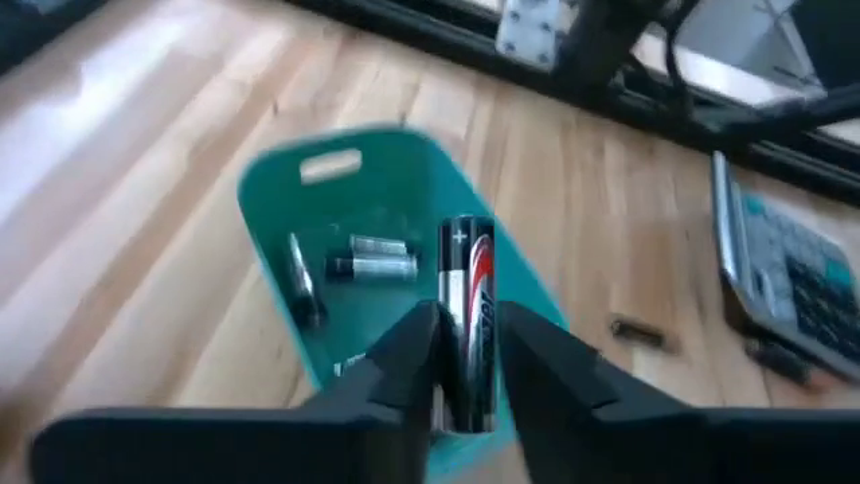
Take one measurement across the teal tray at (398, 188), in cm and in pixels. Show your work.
Physical span ~ 11.1 cm
Edges: (273, 287), (442, 149)
Span in pixels = sqrt((442 - 273)**2 + (287 - 149)**2) = 218 px
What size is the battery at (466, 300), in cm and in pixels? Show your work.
Physical span ~ 4.8 cm
Edges: (465, 215), (470, 432)
Span in pixels = sqrt((470 - 465)**2 + (432 - 215)**2) = 217 px
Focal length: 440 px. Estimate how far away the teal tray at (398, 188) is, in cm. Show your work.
Distance from the camera = focal length * physical span / span in pixels = 440 * 11.1 / 218 = 22.4 cm
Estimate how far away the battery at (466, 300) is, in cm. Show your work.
Distance from the camera = focal length * physical span / span in pixels = 440 * 4.8 / 217 = 9.7 cm
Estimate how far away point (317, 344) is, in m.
0.21
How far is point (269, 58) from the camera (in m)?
0.32
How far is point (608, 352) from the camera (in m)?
0.25
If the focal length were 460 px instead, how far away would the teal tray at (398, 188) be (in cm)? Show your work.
Distance from the camera = focal length * physical span / span in pixels = 460 * 11.1 / 218 = 23.4 cm
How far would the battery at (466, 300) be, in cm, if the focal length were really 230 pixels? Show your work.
Distance from the camera = focal length * physical span / span in pixels = 230 * 4.8 / 217 = 5.1 cm
